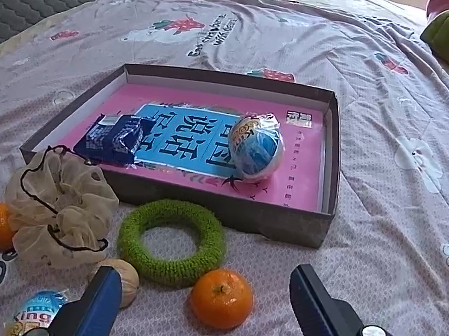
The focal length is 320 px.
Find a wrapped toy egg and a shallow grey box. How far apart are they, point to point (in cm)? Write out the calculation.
Wrapped toy egg: at (255, 146), depth ≈ 25.9 cm
Shallow grey box: at (279, 224), depth ≈ 23.9 cm
Gap in the image plane ≈ 6.4 cm
Depth gap = 25.9 − 23.9 = 2.0 cm
Straight-line distance = √(gap in the image plane² + depth gap²) = √(6.4² + 2.0²) = 6.7 cm
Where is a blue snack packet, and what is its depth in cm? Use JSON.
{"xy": [111, 135], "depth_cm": 30.7}
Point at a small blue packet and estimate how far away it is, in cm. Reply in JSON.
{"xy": [38, 313], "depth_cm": 15.3}
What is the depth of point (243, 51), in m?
0.539
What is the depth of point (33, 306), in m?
0.157
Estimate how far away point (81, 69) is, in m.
0.491
